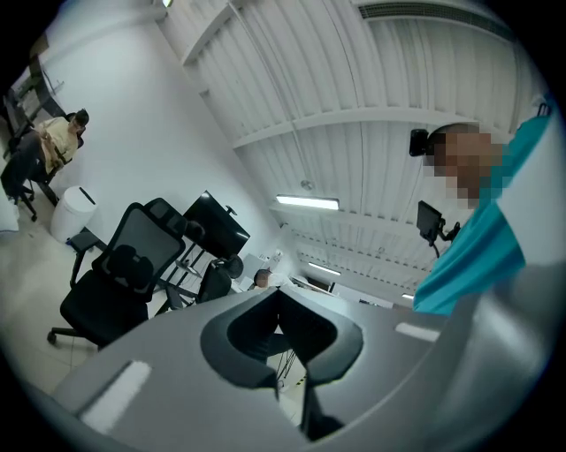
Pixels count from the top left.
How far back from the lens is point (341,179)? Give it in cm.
approx. 182.5 cm
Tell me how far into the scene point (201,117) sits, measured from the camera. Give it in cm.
approx. 166.2 cm
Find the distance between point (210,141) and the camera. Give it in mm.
approx. 1913 mm
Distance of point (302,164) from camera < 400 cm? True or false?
true
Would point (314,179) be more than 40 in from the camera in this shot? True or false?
true
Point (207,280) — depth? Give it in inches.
approx. 40.8 in
